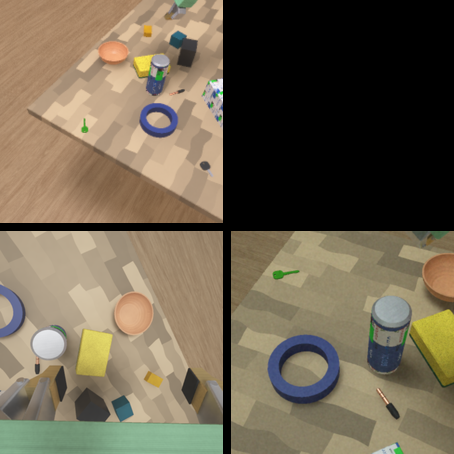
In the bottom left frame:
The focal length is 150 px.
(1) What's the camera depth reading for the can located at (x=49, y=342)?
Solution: About 8.9 inches
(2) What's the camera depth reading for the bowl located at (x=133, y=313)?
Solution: About 15.7 inches
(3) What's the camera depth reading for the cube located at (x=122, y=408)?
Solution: About 15.3 inches
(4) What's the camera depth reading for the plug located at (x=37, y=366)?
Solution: About 13.4 inches
